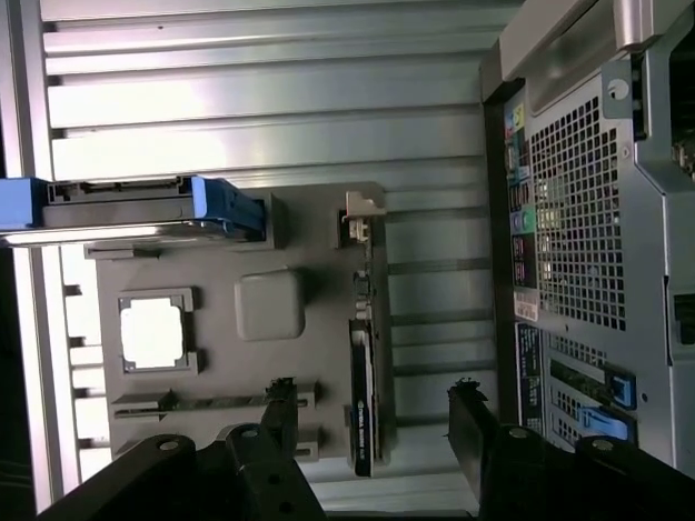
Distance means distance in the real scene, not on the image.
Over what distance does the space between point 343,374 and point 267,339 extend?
15.3 cm

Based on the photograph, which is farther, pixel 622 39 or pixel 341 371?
pixel 341 371

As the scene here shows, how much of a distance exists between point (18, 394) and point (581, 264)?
0.493m

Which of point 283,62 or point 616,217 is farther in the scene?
point 283,62

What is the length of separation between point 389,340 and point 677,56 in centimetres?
29.2

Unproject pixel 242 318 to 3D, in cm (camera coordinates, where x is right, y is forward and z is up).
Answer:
(-4.6, 19.1, -2.5)

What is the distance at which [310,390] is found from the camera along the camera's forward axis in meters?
0.313

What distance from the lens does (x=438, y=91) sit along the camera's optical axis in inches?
13.09

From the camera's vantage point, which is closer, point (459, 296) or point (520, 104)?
point (520, 104)

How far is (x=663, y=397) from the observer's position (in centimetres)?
17.4

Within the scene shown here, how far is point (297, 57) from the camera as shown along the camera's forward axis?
0.333 m

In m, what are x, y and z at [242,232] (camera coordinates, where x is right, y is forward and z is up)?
(-0.061, 0.256, 0.016)

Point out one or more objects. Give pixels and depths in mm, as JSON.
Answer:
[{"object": "gpu", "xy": [363, 372], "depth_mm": 256}, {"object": "tray", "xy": [217, 363], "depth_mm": 330}]

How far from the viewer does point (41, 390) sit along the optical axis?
1.101 feet

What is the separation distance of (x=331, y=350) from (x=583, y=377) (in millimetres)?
170

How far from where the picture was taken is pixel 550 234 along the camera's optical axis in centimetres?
26.2

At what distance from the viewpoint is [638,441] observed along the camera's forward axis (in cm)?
19.0

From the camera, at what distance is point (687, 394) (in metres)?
0.169
